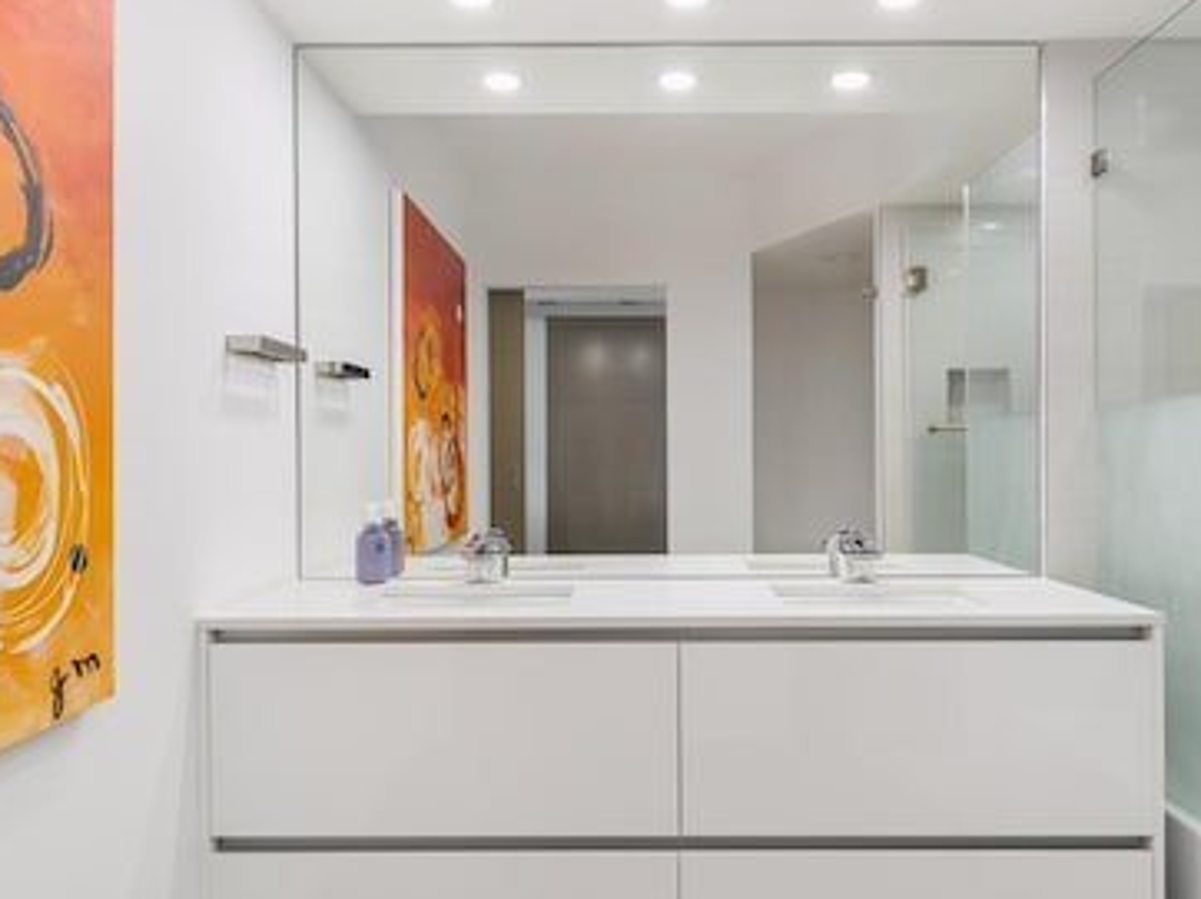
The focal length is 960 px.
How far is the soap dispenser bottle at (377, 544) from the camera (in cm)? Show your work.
Opposite edges: (376, 504), (376, 585)
Actual size: about 18.1 cm
Apparent size = 585 - 504 = 81 px
Distance from the camera = focal length * actual size / apparent size = 960 * 18.1 / 81 = 214.5 cm
